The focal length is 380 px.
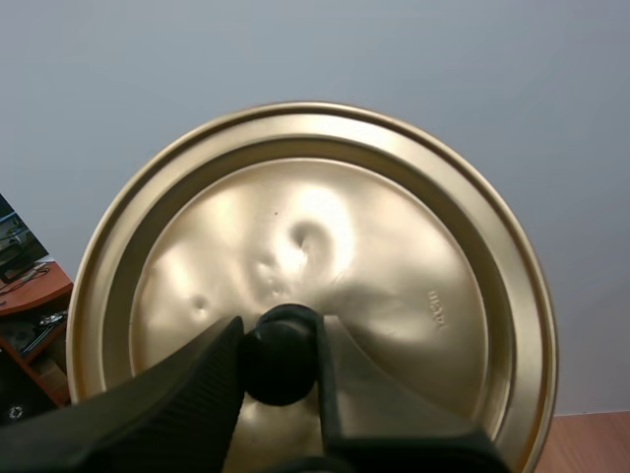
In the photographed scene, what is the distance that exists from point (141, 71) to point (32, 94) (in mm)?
115

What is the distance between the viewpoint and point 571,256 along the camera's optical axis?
1.308 ft

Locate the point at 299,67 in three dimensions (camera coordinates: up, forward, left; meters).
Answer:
(0.148, 0.336, 0.020)

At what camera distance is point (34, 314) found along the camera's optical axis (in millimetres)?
2051

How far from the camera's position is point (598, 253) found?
39.3cm

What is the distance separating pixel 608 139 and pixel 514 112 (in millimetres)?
90

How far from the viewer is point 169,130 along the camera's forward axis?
0.370 metres

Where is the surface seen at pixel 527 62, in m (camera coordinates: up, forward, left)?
(0.145, 0.318, -0.172)

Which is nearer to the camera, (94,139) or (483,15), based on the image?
(483,15)

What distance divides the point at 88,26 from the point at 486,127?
366 mm

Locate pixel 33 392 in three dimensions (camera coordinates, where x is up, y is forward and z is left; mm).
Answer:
(-735, 1775, 1348)

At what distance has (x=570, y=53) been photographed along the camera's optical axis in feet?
1.025

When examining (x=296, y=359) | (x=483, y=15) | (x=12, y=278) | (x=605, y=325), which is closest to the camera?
(x=296, y=359)

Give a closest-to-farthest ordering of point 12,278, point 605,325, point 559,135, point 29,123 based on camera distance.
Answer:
point 559,135
point 29,123
point 605,325
point 12,278

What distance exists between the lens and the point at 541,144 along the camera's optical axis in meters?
0.347

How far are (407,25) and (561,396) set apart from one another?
490mm

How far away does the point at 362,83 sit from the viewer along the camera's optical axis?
33.6cm

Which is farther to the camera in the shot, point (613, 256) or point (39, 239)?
point (39, 239)

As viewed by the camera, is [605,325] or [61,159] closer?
[61,159]

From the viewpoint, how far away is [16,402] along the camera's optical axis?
172.1 centimetres

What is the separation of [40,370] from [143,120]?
2.181m

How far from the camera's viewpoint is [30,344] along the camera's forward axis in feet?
6.374

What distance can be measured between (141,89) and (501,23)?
12.56 inches
